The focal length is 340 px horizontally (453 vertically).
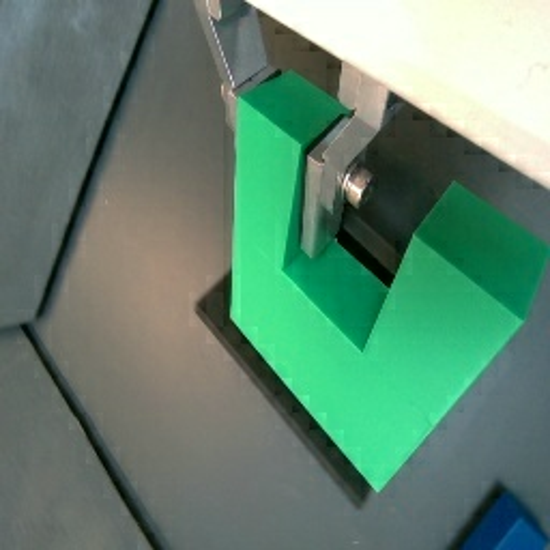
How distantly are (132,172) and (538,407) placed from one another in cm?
28.2

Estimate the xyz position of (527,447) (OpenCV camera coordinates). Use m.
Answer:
(0.129, 0.065, 0.165)

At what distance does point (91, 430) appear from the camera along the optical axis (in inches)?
11.17

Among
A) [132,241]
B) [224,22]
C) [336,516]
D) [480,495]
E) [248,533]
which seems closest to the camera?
[224,22]

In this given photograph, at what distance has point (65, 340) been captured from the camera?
29.5cm

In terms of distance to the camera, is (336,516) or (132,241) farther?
(132,241)

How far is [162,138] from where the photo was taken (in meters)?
0.251

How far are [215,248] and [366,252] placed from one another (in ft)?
0.366

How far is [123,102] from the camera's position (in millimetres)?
265

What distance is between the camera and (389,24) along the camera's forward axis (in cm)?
6.5

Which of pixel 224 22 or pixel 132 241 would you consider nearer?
pixel 224 22

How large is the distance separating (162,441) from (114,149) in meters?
0.178

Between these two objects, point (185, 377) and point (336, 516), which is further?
point (185, 377)

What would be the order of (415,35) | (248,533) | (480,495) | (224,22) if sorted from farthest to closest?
(248,533) → (480,495) → (224,22) → (415,35)

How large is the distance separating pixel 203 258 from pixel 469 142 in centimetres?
17.0

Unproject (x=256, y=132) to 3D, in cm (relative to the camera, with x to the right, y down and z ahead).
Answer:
(-0.4, -3.8, 11.8)

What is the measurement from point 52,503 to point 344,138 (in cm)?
29.1

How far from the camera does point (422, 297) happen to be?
0.095m

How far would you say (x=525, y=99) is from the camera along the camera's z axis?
2.14 inches

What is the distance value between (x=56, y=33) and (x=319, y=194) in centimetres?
23.7

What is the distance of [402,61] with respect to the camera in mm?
66

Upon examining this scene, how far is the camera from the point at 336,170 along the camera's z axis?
0.103 m

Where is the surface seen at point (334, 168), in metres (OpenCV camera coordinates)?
(0.020, -0.024, 0.103)
